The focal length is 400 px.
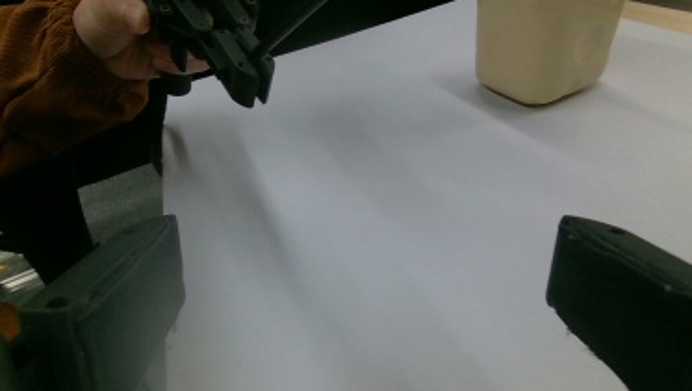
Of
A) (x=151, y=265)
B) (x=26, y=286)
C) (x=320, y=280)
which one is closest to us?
(x=151, y=265)

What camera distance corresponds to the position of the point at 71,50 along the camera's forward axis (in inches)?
11.05

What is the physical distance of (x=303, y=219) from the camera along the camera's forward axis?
28.2 cm

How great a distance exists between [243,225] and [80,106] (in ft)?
0.535

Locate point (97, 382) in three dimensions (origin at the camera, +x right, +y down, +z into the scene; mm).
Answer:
(-37, 28, 58)

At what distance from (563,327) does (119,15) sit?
291 mm

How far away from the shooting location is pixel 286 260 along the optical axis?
0.835ft

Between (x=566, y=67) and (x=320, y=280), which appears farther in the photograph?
(x=566, y=67)

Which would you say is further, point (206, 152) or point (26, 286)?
point (26, 286)

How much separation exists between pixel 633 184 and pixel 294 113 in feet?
0.938

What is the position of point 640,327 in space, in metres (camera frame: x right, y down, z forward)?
(0.052, 0.023, 0.072)

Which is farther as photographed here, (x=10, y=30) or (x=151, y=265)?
(x=10, y=30)

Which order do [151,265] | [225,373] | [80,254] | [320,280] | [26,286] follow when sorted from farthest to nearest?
[26,286] → [80,254] → [320,280] → [225,373] → [151,265]

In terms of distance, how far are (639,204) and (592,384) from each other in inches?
4.84

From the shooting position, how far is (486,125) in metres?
0.333

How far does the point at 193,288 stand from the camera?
24.9 centimetres

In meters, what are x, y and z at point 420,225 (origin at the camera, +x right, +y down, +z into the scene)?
(0.047, 0.019, 0.259)

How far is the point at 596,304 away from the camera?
0.268 ft

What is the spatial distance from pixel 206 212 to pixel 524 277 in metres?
0.223

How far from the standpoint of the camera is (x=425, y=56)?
0.460 meters

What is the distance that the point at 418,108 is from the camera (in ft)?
1.224

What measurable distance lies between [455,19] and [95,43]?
429 millimetres

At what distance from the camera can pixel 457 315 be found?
0.206 m
